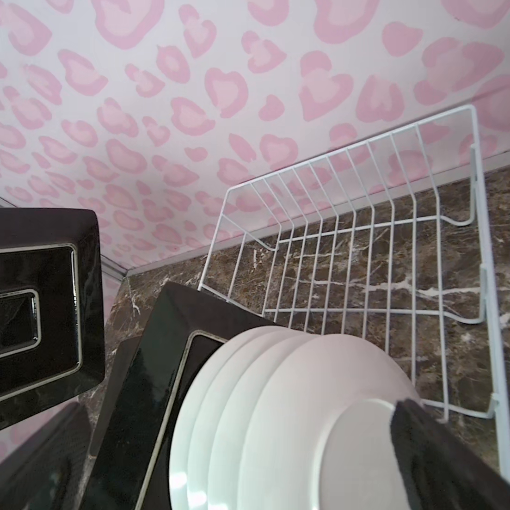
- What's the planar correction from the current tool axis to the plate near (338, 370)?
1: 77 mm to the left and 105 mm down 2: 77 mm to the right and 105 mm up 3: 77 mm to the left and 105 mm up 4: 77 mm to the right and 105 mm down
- 4
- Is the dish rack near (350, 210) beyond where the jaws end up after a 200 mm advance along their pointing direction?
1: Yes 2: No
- 1
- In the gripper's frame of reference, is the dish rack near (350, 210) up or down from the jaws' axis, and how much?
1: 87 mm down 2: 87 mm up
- 1
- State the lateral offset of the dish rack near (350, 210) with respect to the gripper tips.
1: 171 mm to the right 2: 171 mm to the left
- 1
